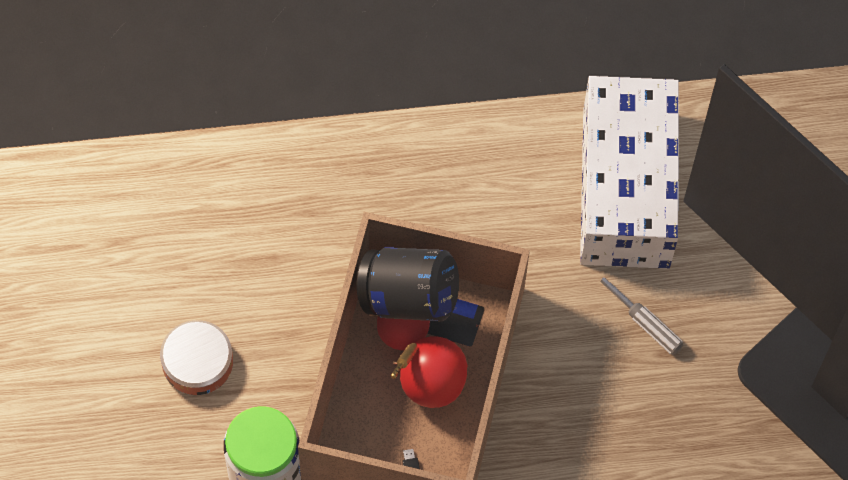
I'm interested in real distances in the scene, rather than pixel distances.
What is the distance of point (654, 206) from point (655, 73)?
3.278ft

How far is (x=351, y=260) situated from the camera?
2889mm

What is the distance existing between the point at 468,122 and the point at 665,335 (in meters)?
0.373

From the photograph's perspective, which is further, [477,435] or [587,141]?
[587,141]

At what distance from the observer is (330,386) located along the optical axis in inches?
114.78

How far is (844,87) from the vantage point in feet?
10.242

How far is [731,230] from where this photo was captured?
2896mm

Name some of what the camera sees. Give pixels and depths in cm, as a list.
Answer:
- jar (262, 446): 280.1 cm
- can (196, 357): 292.9 cm

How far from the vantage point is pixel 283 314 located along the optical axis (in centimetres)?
299.0

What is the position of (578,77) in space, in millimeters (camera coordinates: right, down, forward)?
(244, -256, 3913)

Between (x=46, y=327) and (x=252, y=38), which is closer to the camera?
(x=46, y=327)

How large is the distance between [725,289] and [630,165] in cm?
19.5

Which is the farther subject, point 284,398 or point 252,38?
point 252,38

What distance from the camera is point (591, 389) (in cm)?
295.7

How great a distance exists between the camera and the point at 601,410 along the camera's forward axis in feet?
9.668

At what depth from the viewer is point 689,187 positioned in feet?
9.539

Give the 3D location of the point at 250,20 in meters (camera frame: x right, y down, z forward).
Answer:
(-0.276, -0.349, 3.946)

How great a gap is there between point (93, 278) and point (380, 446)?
0.409 meters
